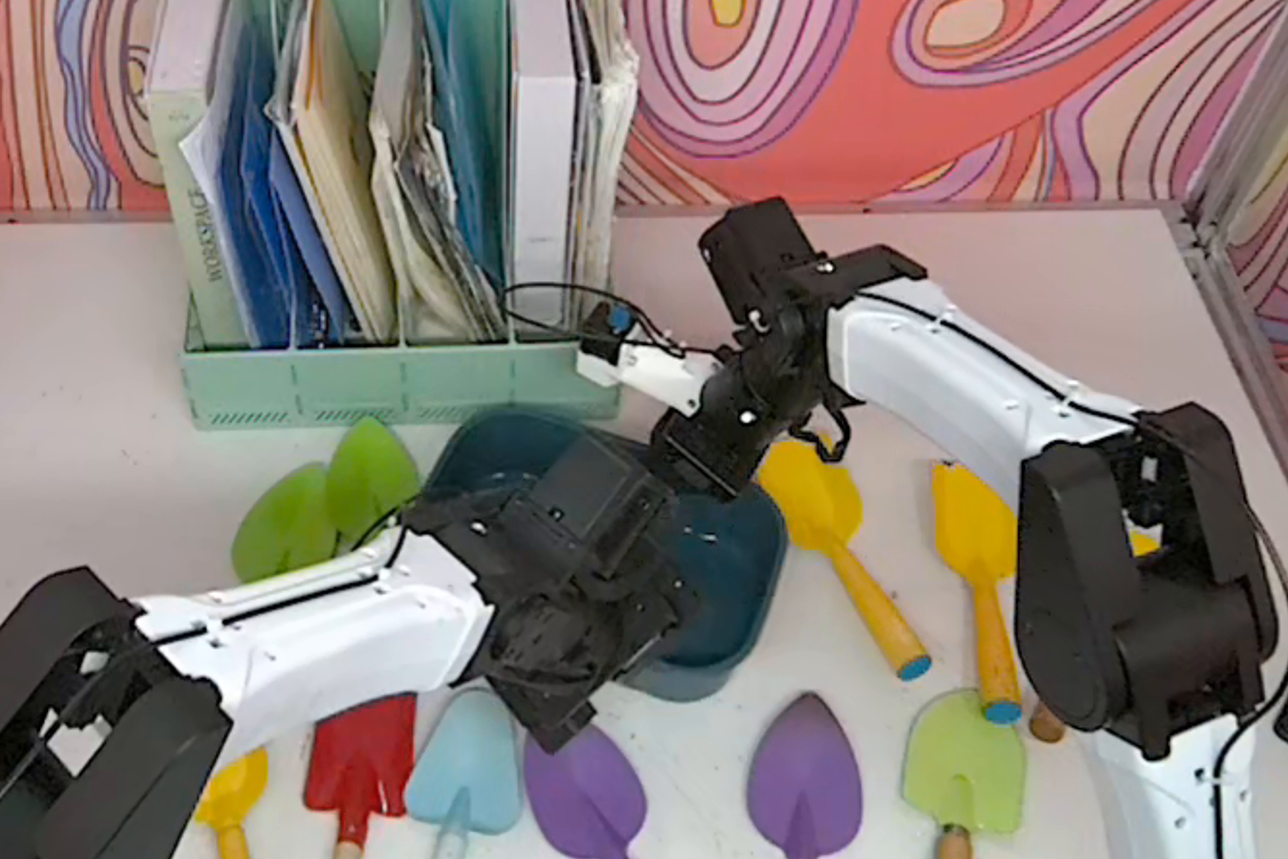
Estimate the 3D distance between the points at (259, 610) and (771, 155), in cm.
80.1
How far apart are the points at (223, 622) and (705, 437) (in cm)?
46.6
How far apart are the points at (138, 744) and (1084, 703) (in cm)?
39.9
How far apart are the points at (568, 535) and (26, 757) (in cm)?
29.7
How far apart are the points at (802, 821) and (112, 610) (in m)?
0.541
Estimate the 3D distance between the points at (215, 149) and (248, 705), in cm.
50.9
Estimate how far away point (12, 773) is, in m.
0.507
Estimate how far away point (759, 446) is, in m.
0.923
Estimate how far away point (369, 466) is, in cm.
105.0
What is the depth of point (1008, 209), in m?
1.273
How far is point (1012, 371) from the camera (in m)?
0.674
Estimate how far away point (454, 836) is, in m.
0.880
